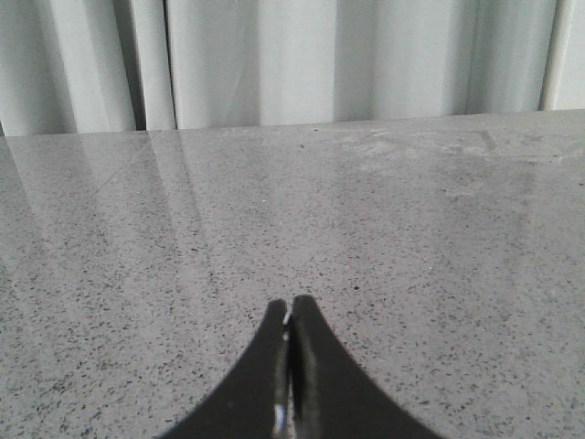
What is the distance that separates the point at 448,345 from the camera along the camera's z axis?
231 mm

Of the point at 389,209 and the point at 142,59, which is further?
the point at 142,59

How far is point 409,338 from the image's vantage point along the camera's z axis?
0.236 meters

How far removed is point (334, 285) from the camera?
0.283 metres

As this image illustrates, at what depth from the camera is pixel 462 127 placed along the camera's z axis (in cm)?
59.0

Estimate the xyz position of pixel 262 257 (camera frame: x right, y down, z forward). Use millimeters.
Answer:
(-19, 34, 318)

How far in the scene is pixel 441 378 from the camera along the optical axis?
8.33 inches

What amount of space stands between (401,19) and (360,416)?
2.046ft

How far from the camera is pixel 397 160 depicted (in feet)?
1.606

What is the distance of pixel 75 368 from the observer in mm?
229

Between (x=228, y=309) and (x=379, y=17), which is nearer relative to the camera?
(x=228, y=309)

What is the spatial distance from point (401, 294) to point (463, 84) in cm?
48.2

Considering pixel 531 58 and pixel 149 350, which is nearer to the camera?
pixel 149 350

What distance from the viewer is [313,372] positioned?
0.078 m

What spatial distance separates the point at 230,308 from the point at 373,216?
154 mm

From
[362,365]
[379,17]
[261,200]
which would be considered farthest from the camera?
[379,17]

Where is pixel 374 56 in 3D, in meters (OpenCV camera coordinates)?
(0.117, -0.211, 0.626)

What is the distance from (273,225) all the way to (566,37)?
0.506m

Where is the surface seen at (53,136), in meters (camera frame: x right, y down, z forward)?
(-0.337, -0.103, 0.649)

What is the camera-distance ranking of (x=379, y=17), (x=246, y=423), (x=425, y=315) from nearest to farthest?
(x=246, y=423) → (x=425, y=315) → (x=379, y=17)

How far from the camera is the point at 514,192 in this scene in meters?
0.397

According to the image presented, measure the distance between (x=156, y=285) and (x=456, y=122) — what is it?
479 mm

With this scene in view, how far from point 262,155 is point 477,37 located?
1.169ft
